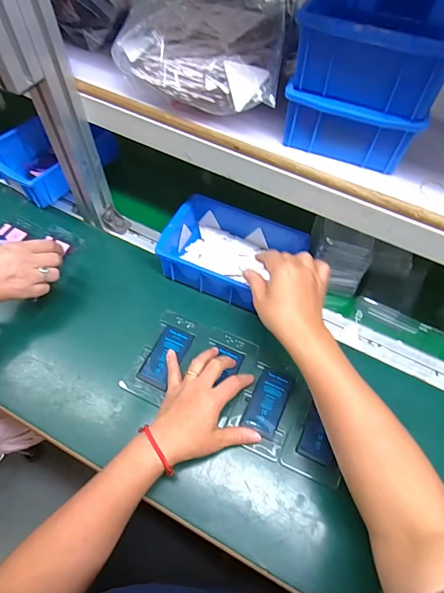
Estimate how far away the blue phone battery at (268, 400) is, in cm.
48.7
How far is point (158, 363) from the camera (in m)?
0.513
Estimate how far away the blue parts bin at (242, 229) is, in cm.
57.3
